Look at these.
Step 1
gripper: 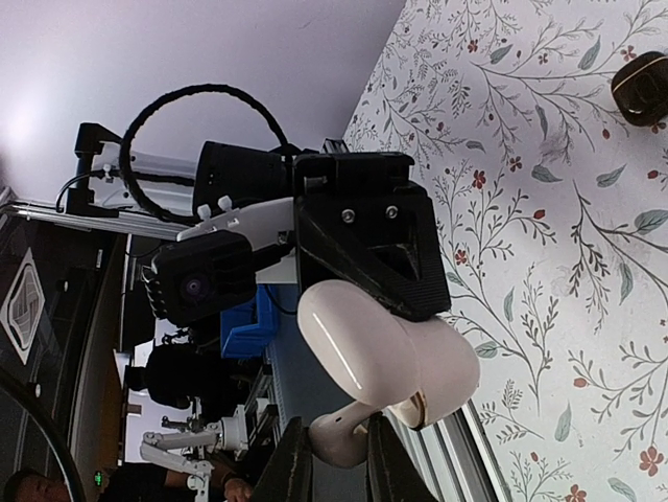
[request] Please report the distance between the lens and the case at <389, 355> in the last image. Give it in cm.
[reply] 8.3 centimeters
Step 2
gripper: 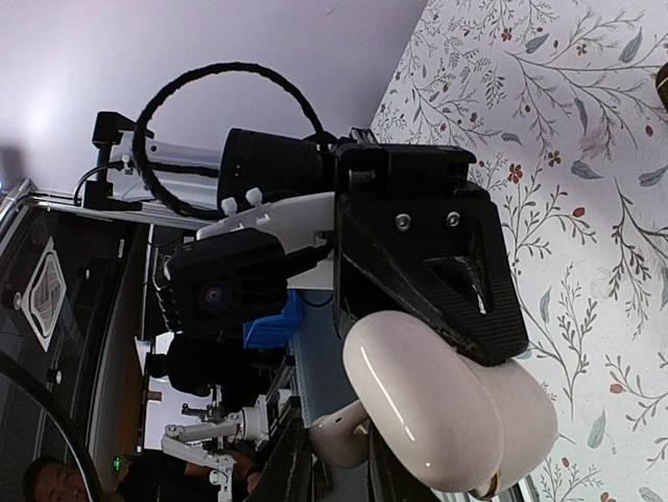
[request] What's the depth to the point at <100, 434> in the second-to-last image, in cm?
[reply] 286.3 centimeters
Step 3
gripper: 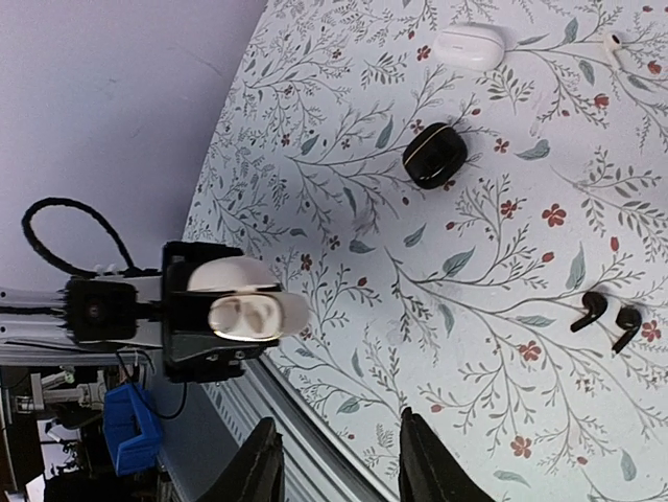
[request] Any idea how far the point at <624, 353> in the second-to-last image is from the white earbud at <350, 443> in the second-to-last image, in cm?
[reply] 21.3 centimeters
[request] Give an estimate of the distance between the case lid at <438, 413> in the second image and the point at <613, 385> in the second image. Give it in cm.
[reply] 21.3 centimeters
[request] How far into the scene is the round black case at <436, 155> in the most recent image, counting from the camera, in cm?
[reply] 26.2 centimeters
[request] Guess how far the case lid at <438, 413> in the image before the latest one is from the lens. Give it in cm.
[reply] 6.2 centimeters
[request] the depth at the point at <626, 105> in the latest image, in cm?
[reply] 17.6 centimeters
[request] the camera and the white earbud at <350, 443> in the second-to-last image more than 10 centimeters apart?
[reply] No
